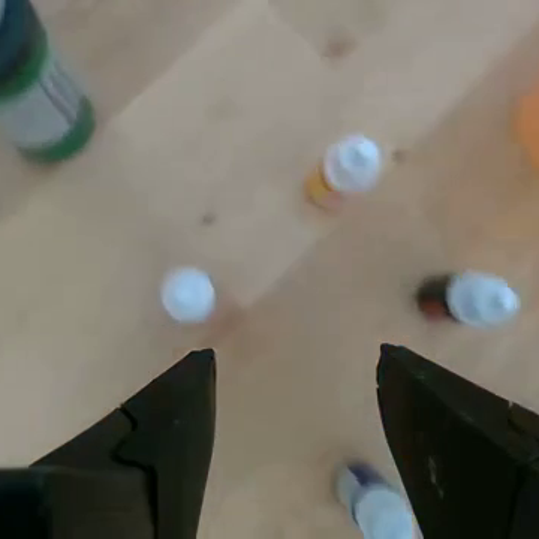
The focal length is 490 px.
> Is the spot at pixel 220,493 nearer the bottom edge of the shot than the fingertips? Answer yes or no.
Yes
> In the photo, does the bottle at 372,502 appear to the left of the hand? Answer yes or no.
No
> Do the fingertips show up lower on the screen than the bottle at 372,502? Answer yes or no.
No
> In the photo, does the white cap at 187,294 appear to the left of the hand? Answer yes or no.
Yes
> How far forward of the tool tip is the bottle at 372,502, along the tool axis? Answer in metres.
Approximately 0.036 metres
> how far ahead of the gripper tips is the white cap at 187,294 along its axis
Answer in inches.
Approximately 2.8 inches
